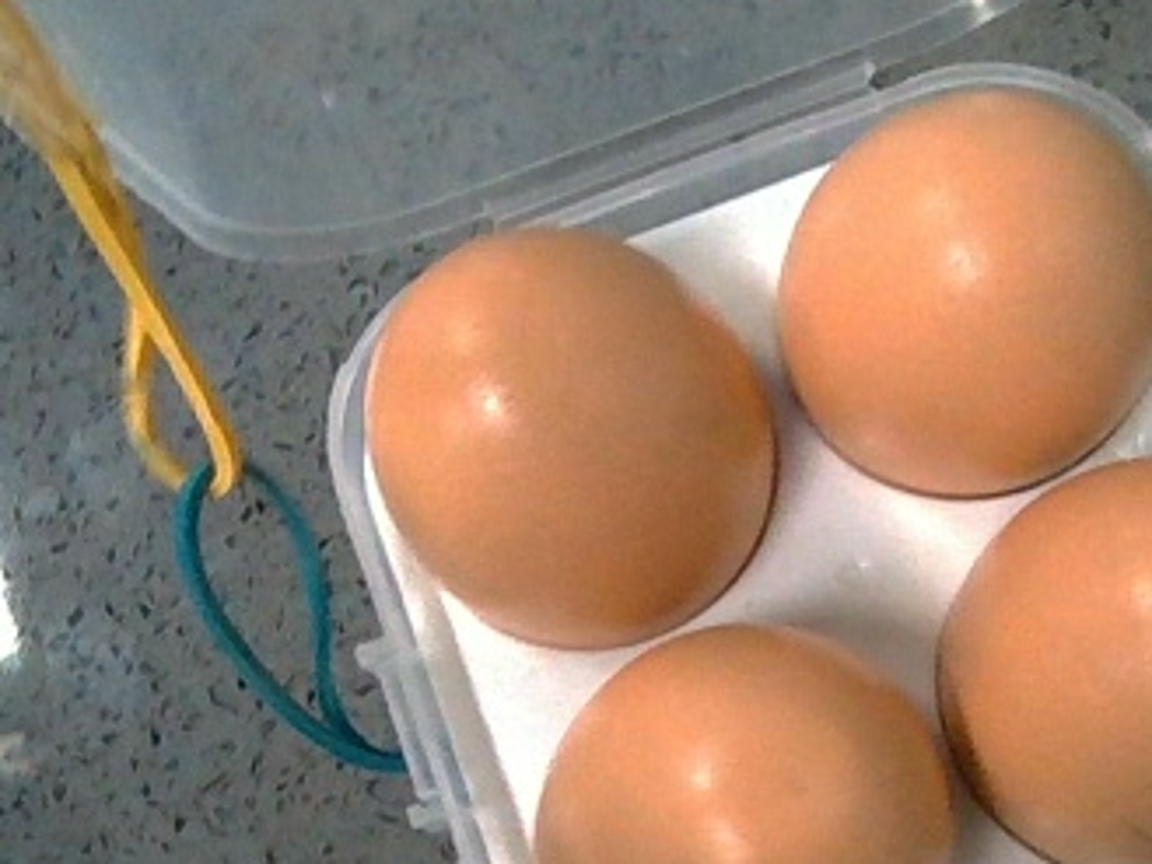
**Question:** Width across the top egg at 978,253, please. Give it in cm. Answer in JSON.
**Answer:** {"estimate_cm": 4.1}

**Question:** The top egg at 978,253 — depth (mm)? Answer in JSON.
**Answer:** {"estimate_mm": 130}

